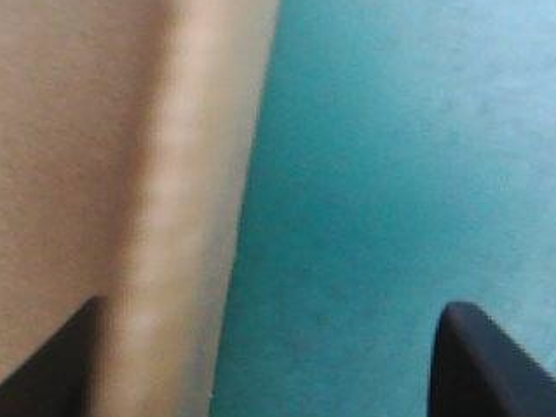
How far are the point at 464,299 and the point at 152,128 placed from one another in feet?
0.218

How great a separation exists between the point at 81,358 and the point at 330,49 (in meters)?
0.077

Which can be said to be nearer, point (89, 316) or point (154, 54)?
point (89, 316)

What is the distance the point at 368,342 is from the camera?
167 mm

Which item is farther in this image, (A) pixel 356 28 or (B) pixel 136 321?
(A) pixel 356 28

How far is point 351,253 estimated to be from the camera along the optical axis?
0.163 metres

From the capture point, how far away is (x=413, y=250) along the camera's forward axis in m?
0.162

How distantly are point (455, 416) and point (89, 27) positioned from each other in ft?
0.298

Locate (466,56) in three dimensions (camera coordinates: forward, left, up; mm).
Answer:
(153, -34, 27)

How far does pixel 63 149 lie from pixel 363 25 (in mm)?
59

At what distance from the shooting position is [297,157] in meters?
0.158

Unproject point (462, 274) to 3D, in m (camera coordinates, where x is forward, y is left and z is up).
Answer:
(0.163, -0.035, -0.012)

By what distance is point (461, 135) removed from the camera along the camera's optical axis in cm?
15.6

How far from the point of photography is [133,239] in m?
0.152

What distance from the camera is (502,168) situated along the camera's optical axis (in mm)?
158

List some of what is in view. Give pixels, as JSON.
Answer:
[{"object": "wall", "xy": [178, 109]}]

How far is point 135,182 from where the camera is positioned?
0.153 metres
